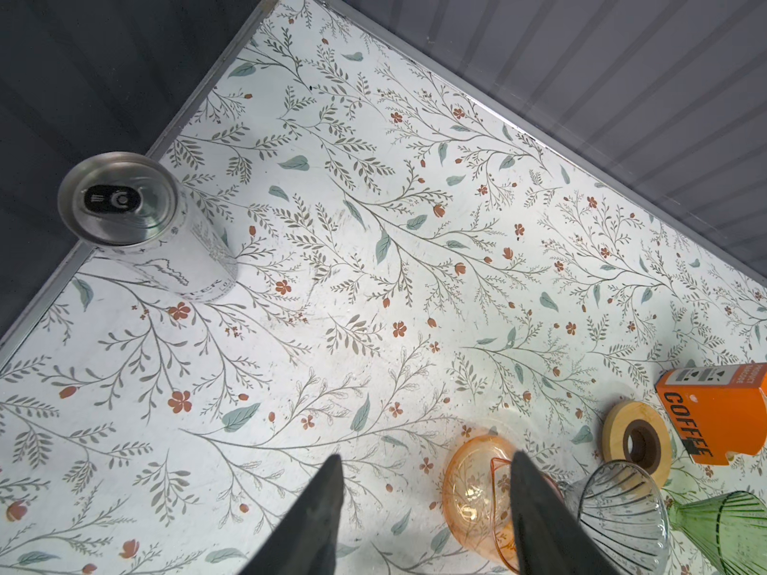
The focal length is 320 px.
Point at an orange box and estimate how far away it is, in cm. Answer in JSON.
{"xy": [714, 400], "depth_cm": 39.4}
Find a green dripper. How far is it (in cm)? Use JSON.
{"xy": [749, 546], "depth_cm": 37.2}
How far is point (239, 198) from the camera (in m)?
0.338
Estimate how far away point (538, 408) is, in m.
0.393
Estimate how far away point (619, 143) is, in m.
0.500
